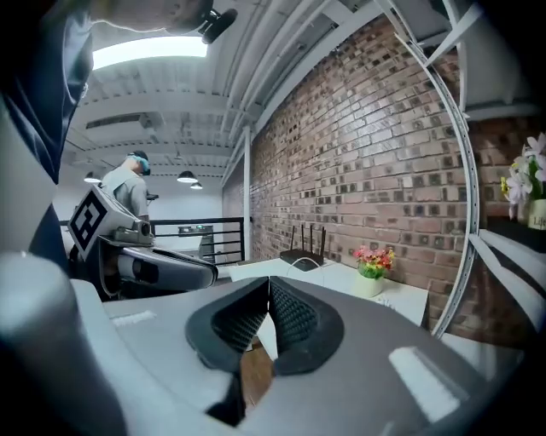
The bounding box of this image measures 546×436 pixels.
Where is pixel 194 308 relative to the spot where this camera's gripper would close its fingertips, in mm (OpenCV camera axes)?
(-30, -8, -60)

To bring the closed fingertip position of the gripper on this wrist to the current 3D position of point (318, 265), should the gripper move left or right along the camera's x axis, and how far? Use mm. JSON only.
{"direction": "right", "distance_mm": 270}

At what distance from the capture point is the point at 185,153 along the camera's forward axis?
9.081 feet

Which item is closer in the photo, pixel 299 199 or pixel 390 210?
pixel 390 210

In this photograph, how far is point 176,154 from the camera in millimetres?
2666

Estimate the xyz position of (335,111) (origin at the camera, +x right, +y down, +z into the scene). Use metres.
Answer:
(0.407, -0.663, 0.650)

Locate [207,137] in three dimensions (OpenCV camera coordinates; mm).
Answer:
(-1561, -1849, 2622)

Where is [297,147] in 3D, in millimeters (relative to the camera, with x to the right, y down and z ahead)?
(214, -581, 1033)

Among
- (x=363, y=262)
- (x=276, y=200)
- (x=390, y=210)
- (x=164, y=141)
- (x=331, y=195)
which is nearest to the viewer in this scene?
(x=363, y=262)

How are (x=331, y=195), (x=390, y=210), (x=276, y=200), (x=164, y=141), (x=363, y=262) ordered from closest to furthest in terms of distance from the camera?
(x=363, y=262), (x=390, y=210), (x=331, y=195), (x=276, y=200), (x=164, y=141)

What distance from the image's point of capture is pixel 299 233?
1056mm

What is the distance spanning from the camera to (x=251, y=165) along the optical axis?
216.9 centimetres

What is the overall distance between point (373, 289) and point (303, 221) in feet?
2.291

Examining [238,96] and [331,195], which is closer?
[331,195]

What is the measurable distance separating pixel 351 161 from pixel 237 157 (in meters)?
2.972

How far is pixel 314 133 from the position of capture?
843mm

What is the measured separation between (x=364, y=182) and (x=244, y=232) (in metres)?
1.712

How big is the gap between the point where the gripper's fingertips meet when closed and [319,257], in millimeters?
701

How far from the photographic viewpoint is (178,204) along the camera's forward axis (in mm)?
3864

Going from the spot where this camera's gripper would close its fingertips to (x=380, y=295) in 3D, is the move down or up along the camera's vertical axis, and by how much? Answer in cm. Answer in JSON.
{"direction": "down", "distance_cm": 25.6}

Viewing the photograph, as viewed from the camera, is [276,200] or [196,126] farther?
[196,126]

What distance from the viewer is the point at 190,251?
1.004m

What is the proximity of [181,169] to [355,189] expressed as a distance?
15.700 feet

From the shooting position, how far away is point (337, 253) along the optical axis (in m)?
0.721

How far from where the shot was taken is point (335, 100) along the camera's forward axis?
2.069 ft

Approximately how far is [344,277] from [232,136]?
272.1 centimetres

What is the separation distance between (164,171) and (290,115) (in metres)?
4.451
